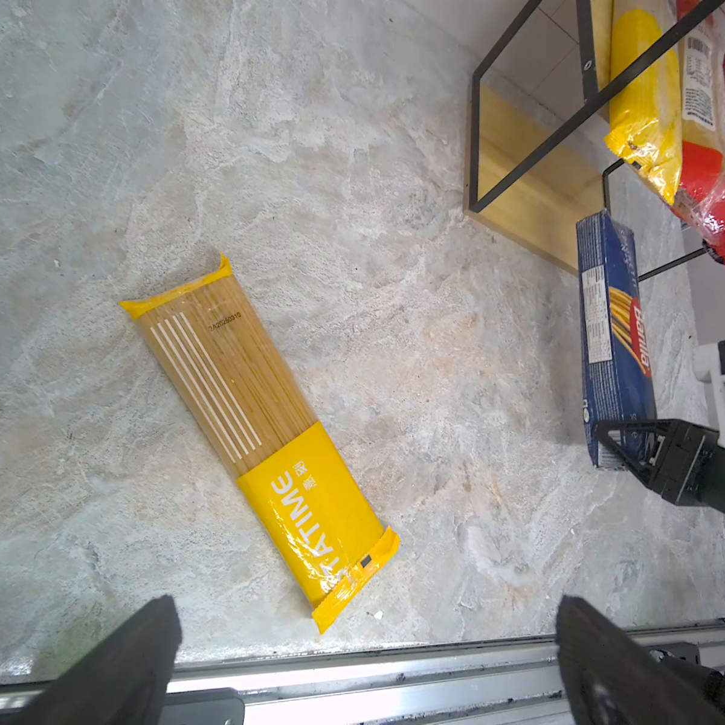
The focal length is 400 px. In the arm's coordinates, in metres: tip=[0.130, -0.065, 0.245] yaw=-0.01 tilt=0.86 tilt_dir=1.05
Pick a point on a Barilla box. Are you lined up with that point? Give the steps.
Barilla box: at (614, 332)
Where the gripper would land if lowered straight down: (209, 526)
Error right in the picture ≈ 0.368 m
Error up in the picture ≈ 0.173 m
Picture right, in the arm's axes = (cos(yaw), sin(yaw)) = (cos(-0.01), sin(-0.01)) = (1.000, -0.010)
Picture up, in the arm's axes = (-sin(yaw), cos(yaw)) = (0.010, 1.000)
Move = error right * picture right + error up * picture up = 0.368 * (1.000, -0.010) + 0.173 * (0.010, 1.000) = (0.370, 0.169) m
Target = tip + move = (0.130, -0.065) + (0.370, 0.169) = (0.500, 0.104) m
Length of the move = sqrt(0.370^2 + 0.169^2) = 0.407 m
Lined up (within 0.02 m)? 0.407 >= 0.02, so no
